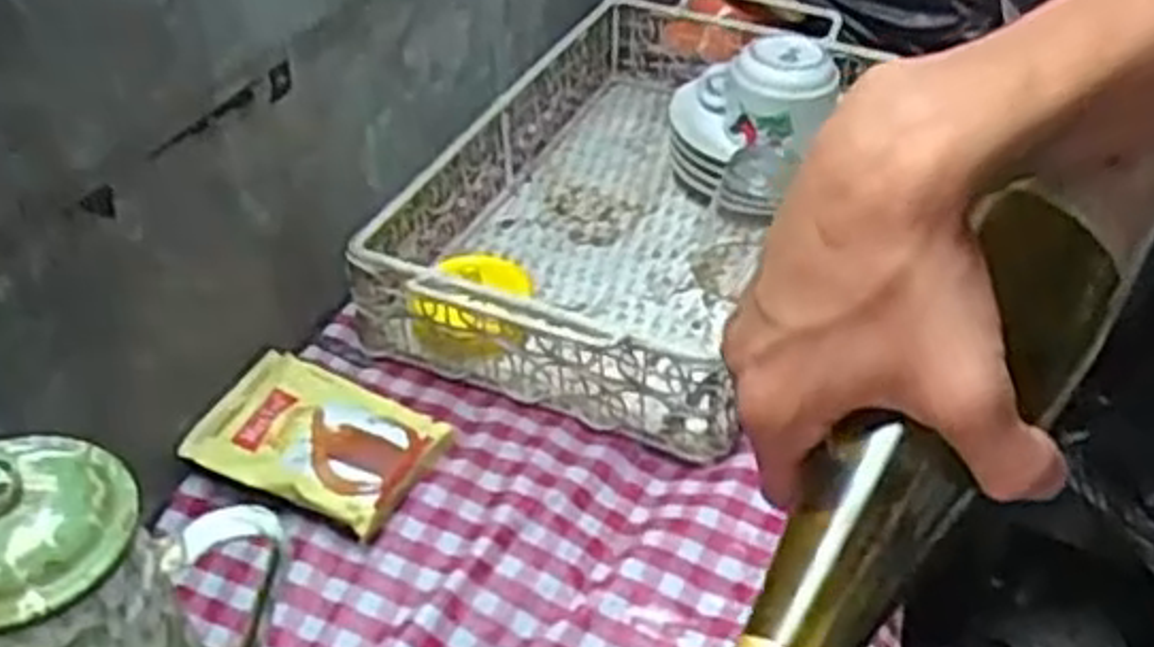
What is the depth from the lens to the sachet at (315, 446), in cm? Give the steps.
Opposite edges: (220, 397), (413, 485)
True size across the view ≈ 12.1 cm
Apparent size = √((413 - 220)² + (485 - 397)²) = 212 px
Focal length ≈ 1250 px
Distance = focal length × true size / apparent size = 1250 × 12.1 / 212 = 71.3 cm
